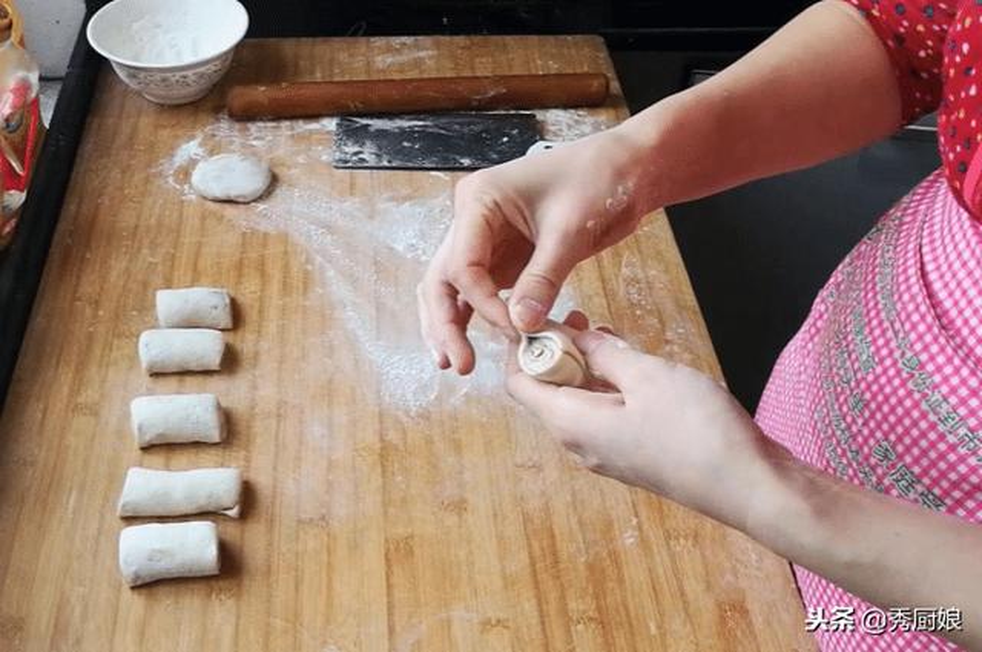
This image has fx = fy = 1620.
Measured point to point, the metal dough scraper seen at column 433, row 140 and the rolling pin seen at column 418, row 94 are 4 cm apart.
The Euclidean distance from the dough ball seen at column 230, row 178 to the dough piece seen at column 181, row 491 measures 28 cm.
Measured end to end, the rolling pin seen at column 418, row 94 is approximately 30 cm.
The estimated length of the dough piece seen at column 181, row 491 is 8 cm.
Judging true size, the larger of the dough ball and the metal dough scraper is the metal dough scraper.
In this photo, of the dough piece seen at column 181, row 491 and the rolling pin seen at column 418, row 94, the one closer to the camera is the dough piece.
